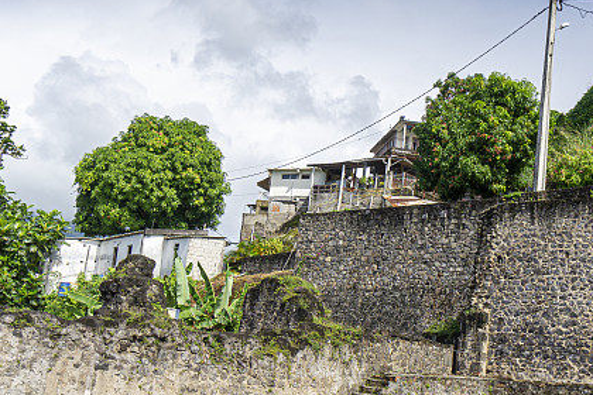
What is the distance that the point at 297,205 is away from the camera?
43.9 meters

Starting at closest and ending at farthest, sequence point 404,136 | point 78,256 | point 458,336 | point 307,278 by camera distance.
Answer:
point 458,336, point 307,278, point 78,256, point 404,136

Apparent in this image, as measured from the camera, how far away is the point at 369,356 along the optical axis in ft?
51.5

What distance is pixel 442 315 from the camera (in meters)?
18.9

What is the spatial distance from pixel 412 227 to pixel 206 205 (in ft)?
85.2

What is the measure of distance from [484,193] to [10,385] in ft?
59.5

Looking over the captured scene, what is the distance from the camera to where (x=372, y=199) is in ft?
127

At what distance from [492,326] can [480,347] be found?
55cm

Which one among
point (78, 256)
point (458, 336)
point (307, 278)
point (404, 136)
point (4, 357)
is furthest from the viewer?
point (404, 136)

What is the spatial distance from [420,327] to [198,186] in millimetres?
26439

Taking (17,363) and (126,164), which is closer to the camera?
(17,363)

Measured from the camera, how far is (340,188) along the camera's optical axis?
3922cm

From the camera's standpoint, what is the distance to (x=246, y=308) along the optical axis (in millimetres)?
19173

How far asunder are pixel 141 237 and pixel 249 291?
16.9 metres

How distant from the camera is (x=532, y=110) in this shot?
26.8 m

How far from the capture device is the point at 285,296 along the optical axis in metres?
18.2

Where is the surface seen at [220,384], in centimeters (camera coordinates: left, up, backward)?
(127, -316, -1326)

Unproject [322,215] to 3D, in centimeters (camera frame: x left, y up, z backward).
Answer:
(-77, -52, -2274)

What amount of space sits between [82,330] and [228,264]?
63.5 ft

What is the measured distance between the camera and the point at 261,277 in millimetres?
26131

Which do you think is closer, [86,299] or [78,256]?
[86,299]

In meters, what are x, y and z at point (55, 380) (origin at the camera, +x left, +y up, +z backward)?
(3.47, -2.66, -11.56)
